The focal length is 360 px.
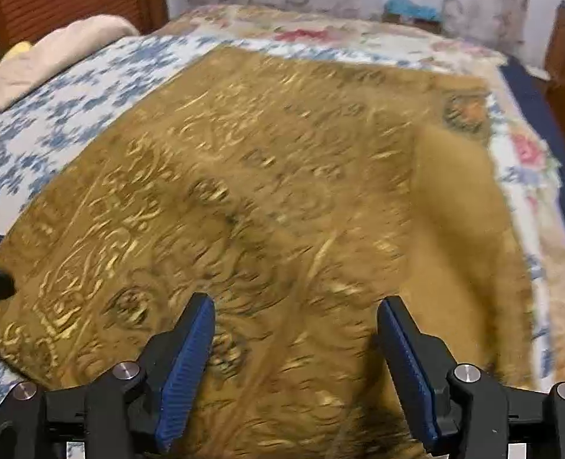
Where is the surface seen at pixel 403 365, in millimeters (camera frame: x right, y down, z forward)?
(30, 35, 84)

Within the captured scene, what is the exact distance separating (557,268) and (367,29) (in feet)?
3.848

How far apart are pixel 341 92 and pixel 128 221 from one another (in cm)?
21.0

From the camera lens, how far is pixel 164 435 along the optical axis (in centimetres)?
6.6

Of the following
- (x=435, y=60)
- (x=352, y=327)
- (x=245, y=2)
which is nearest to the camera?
(x=352, y=327)

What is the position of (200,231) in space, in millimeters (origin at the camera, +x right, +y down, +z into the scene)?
(-40, 1, 175)

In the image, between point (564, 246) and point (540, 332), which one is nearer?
point (540, 332)

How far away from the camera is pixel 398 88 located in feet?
0.958

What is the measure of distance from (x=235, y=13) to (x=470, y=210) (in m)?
1.522

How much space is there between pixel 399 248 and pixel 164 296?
4.38 inches

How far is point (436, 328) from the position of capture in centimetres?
13.6

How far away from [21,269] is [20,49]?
0.766m

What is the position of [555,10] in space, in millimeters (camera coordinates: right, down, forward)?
(1605, -1264, 1378)

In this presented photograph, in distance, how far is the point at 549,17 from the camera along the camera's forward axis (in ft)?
4.680

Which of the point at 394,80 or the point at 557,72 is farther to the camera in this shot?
the point at 557,72

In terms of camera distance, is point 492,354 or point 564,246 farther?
point 564,246

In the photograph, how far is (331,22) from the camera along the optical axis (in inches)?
51.90

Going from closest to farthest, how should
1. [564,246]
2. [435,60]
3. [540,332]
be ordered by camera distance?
1. [540,332]
2. [564,246]
3. [435,60]

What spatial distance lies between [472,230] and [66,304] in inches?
7.85

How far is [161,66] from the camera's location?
1.273 ft

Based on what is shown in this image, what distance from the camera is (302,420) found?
114mm

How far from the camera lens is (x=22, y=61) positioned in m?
0.381

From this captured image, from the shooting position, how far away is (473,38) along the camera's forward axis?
1.680m
